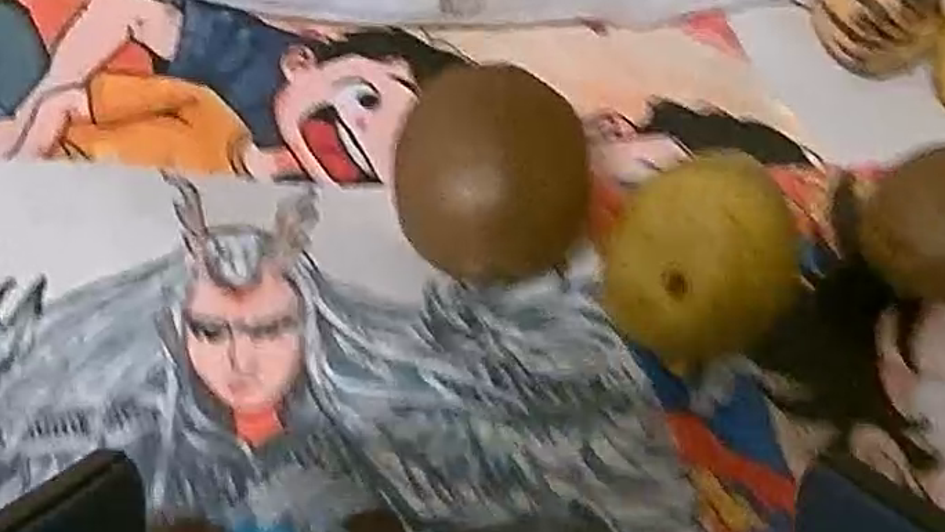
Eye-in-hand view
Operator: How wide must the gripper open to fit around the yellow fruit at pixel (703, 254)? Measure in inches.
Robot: about 2.1 in
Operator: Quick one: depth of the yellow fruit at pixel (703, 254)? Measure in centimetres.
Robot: about 24.9 cm
